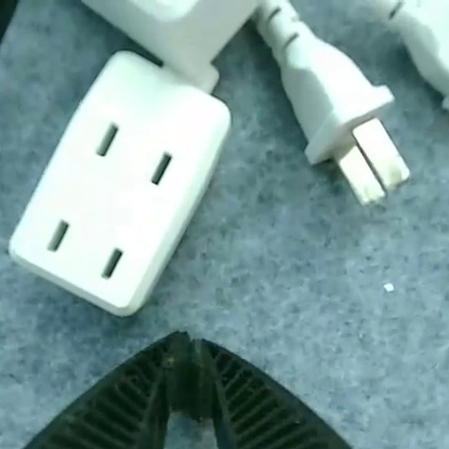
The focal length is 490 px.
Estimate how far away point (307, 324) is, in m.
0.123
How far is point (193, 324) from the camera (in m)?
0.122
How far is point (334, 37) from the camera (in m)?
0.119
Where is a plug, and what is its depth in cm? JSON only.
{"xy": [115, 200], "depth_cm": 10.1}
